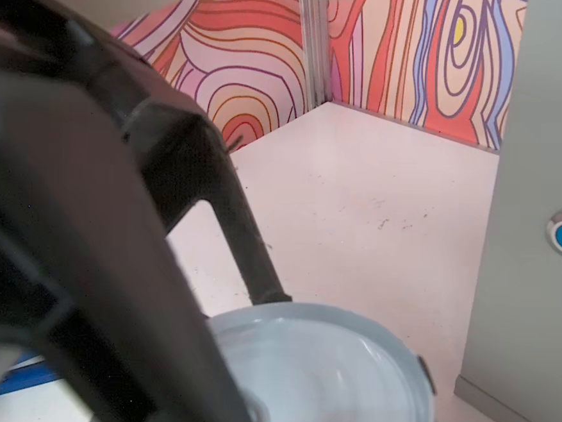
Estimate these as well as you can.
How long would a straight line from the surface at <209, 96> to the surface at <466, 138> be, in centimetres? Looks like 41.8 cm.
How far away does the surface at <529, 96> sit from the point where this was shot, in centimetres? Approximately 21.5 cm.
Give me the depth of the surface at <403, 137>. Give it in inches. Approximately 27.4 in.
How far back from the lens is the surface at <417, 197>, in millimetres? It's roughly 566 mm from the lens.
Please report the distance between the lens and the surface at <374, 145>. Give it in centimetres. The surface at <374, 145> sits about 69.0 cm away.
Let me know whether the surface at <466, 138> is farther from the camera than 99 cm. no
